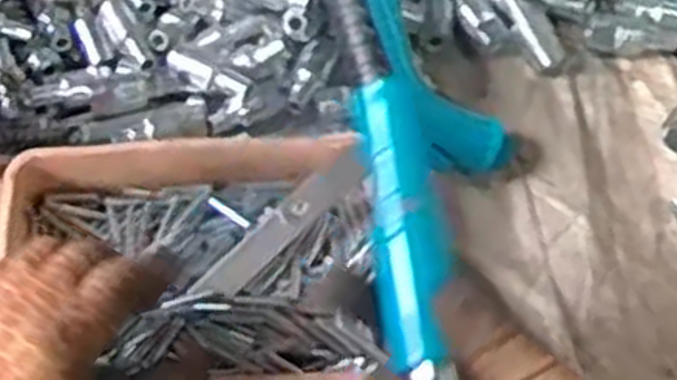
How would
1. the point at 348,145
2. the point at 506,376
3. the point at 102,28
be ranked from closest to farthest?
the point at 506,376 → the point at 348,145 → the point at 102,28

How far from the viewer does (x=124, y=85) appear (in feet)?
1.954

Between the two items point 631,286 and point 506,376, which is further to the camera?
point 631,286

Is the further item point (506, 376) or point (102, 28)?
point (102, 28)

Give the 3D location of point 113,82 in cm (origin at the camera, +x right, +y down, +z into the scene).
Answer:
(-12.7, -6.0, 59.6)

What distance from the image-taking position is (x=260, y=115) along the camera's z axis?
2.010 ft

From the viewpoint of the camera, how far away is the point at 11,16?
2.034 feet

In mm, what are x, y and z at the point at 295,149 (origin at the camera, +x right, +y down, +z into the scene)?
(-23, -22, 573)

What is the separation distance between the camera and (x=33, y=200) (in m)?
0.556

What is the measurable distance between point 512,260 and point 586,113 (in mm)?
110

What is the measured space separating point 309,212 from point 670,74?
0.241m

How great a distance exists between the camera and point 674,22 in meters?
0.659

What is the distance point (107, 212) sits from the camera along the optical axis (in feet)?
1.869

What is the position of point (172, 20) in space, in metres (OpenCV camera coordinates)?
(-0.098, -0.100, 0.624)

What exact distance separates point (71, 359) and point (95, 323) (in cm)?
1.8

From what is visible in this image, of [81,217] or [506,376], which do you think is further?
[81,217]

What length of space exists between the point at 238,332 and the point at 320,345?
4.2cm

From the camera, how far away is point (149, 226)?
0.573 m

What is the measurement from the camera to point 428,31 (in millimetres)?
651

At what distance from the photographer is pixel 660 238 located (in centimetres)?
59.9

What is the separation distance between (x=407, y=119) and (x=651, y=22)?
181mm

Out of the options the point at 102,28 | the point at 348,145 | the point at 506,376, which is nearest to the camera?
the point at 506,376

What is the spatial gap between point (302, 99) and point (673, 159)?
206 mm
